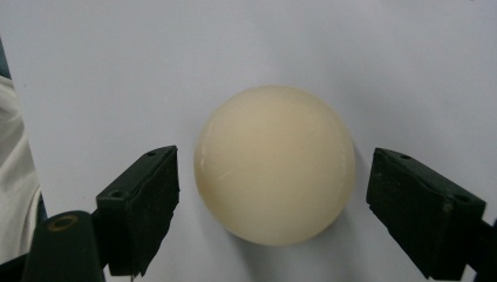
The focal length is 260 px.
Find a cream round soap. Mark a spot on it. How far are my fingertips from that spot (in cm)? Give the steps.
Where the fingertips would meet: at (268, 155), depth: about 11.2 cm
Cream round soap: at (274, 165), depth: about 10.0 cm
Ahead = object depth - fingertip depth = 10.0 - 11.2 = -1.2 cm
Right of the fingertips: about 0.2 cm
Down from the fingertips: about 0.3 cm
Straight-line distance = sqrt(ahead^2 + right^2 + down^2) = sqrt((-1.2)^2 + 0.2^2 + 0.3^2) = 1.3 cm
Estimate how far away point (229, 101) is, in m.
0.110
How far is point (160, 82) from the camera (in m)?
0.148
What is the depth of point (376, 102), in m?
0.133
